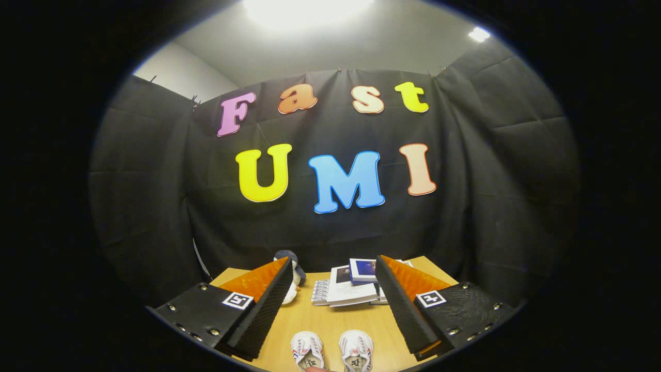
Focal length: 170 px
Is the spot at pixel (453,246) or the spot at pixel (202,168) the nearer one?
spot at pixel (453,246)
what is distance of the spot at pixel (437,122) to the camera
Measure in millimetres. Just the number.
754
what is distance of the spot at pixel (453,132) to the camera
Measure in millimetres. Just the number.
729
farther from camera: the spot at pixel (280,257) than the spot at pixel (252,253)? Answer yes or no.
No.
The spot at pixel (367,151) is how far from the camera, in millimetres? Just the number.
781
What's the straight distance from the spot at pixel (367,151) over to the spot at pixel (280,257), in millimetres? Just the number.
661
